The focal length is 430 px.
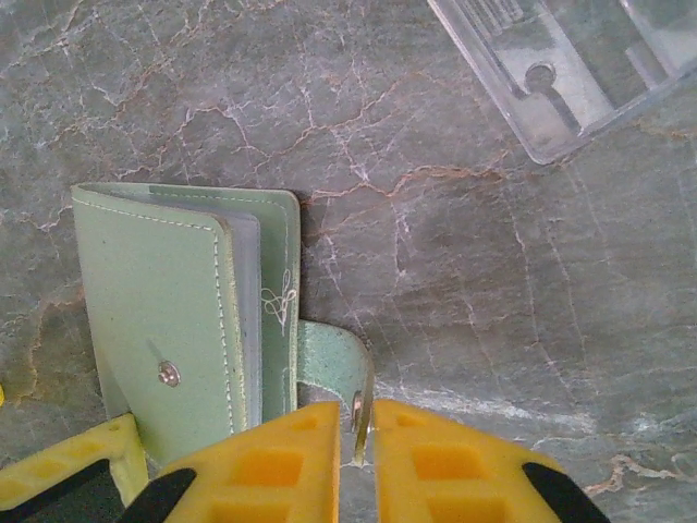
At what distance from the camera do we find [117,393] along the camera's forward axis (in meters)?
0.15

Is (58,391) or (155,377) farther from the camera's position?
(58,391)

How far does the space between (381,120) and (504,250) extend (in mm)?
50

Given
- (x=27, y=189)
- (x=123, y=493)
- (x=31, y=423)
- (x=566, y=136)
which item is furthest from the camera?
(x=31, y=423)

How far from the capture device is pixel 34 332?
0.18 m

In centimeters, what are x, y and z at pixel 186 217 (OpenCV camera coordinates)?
(-4.3, -1.1, 11.0)

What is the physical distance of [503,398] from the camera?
124mm

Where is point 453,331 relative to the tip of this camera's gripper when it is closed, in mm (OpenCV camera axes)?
(29, -13, 32)

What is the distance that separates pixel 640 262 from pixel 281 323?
3.98 inches

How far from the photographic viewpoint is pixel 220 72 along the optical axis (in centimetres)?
13.4

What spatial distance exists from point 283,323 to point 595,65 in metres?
0.11

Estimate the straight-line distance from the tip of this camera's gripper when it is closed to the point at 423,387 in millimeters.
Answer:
43

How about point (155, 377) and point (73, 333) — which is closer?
point (155, 377)

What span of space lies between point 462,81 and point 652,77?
4.4 centimetres

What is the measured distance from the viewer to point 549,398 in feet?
0.39

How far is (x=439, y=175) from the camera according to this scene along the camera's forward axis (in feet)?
0.39

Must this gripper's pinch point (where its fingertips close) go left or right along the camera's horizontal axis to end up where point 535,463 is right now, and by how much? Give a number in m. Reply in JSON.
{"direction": "right", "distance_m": 0.027}

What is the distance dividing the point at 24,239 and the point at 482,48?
0.19 metres

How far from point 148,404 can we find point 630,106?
6.59 inches

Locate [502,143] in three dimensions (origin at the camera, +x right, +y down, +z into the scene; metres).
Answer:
(0.040, -0.030, 0.112)

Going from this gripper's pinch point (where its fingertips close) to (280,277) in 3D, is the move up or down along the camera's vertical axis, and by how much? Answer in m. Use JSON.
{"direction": "up", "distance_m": 0.029}

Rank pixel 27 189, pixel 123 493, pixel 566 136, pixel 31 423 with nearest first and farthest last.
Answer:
pixel 566 136 → pixel 123 493 → pixel 27 189 → pixel 31 423

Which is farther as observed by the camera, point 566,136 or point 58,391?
point 58,391

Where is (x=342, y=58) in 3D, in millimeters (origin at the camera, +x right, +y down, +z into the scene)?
(-3, -57, 122)

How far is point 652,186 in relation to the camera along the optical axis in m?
0.10

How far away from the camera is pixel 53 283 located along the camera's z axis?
173 mm

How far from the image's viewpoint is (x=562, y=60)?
0.344 ft
